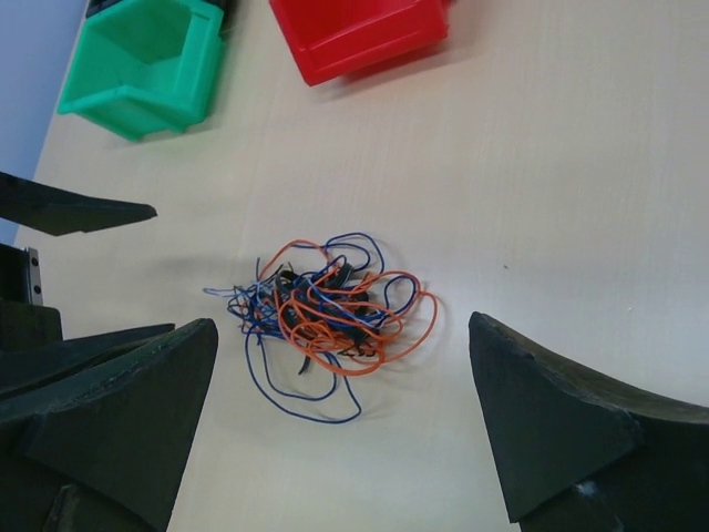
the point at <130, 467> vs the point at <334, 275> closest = The point at <130, 467>
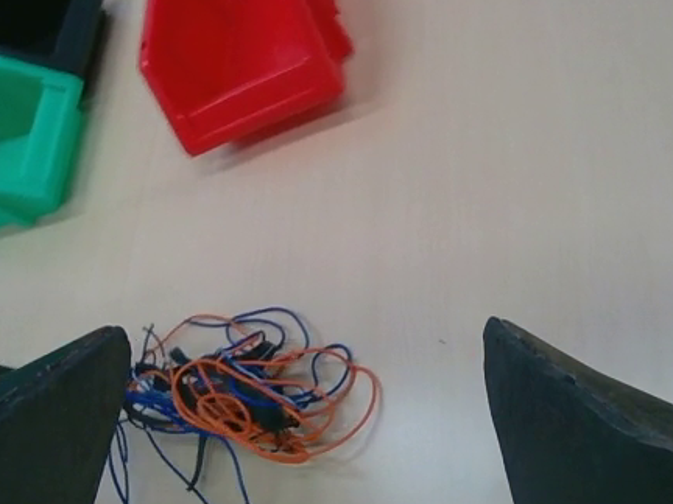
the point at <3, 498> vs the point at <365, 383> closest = The point at <3, 498>
